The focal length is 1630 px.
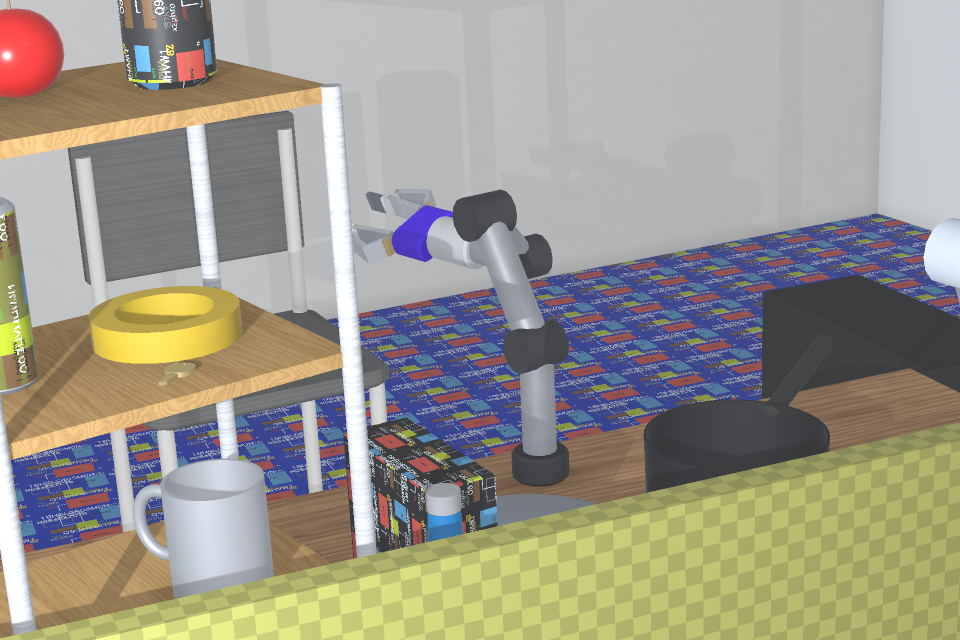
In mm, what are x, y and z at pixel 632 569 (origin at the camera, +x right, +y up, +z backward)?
(75, -122, -800)

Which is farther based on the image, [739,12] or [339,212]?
[739,12]

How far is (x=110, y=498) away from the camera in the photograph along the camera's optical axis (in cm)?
349.8

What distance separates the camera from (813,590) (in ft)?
2.781

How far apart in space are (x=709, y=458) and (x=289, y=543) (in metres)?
0.677

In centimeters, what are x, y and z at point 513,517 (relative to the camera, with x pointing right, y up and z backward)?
(3.8, -22.3, -184.2)

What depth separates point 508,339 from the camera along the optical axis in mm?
1910

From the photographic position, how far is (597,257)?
16.165 ft

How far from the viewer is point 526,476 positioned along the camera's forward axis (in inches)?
76.32

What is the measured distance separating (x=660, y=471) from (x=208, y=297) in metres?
0.640

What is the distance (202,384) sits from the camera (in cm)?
115.7

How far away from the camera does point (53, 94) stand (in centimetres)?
116.6

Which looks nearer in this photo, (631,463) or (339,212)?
(339,212)

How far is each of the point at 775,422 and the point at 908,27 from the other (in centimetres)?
351.4

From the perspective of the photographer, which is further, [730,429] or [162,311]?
[730,429]

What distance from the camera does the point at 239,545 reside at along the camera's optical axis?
1240mm

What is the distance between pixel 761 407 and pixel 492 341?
250.2 centimetres

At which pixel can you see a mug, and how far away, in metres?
(210, 527), 1.228 metres

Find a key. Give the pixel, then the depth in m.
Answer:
(177, 372), 1.172 m
